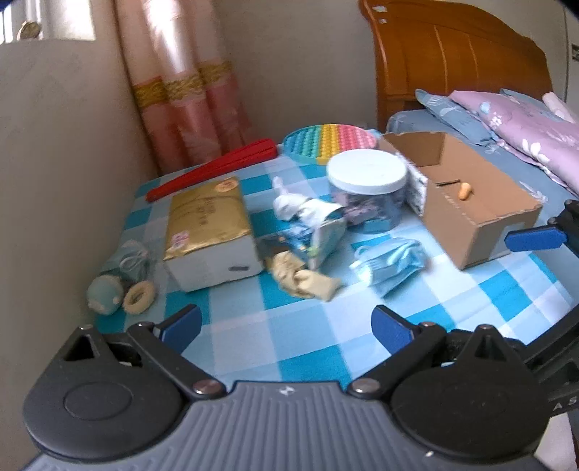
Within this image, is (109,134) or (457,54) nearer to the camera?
(109,134)

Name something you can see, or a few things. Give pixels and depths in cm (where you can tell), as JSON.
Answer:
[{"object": "cardboard box", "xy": [481, 221]}, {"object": "blue-white checked cloth", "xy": [275, 314], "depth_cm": 26.3}, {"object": "carved orange-brown wooden headboard", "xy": [460, 68], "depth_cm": 97.3}, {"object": "earplug", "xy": [465, 189], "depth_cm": 34.5}, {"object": "jar", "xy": [367, 188], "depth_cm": 28.8}]

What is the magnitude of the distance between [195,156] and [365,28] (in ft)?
3.543

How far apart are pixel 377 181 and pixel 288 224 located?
136 millimetres

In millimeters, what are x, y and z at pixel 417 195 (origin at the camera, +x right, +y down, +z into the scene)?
(170, -62, 318)

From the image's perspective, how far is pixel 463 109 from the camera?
0.842 meters

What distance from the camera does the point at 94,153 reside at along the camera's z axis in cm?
35.5

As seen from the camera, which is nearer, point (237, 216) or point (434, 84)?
point (237, 216)

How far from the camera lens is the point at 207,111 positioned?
577 mm

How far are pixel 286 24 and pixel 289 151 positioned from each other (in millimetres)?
886

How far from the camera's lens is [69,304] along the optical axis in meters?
0.238

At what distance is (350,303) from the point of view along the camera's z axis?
260mm

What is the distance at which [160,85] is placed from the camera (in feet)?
1.786

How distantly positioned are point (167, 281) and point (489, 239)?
1.260 ft

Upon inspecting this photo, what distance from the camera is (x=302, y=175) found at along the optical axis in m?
0.465

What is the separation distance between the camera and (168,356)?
2.96 inches

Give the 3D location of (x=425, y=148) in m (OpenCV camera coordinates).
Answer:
(0.243, -0.165, 0.406)

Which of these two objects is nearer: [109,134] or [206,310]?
[206,310]
